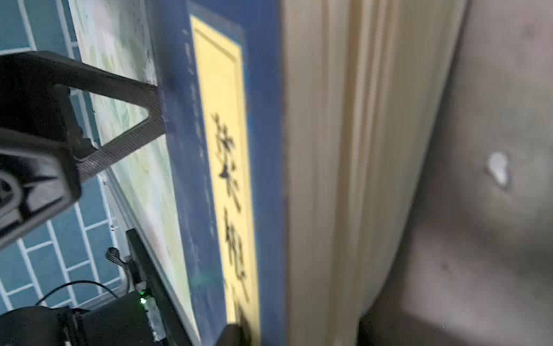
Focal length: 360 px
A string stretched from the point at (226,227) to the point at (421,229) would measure 5 centimetres.
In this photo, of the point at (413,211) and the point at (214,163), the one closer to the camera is the point at (413,211).
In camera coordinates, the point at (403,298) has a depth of 8 centimetres.
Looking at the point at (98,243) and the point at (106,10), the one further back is the point at (98,243).
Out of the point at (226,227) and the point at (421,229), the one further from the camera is the point at (226,227).
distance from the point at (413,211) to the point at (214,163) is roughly 5 centimetres
